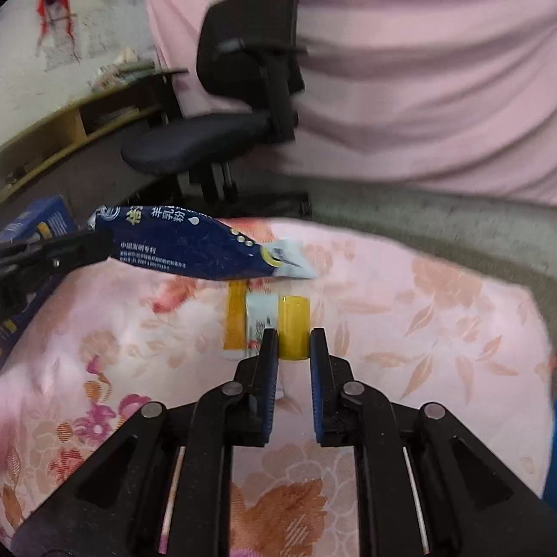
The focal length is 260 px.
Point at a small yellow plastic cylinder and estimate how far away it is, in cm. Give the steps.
Pixel: (293, 326)
Opposite edges: (294, 295), (294, 360)
Size in pixels = 360 − 295 = 65 px
Physical size ≈ 3.0 cm
Depth = focal length × physical size / size in pixels = 260 × 3.0 / 65 = 12.0 cm
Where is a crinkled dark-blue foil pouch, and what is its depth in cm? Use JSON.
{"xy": [194, 249], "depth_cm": 14.0}
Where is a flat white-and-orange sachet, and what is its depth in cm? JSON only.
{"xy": [250, 321], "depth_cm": 17.0}
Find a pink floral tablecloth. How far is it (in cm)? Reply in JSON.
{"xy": [447, 309], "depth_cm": 16.0}
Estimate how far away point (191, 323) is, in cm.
16.8
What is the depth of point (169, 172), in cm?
47.1
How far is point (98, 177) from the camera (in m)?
0.91
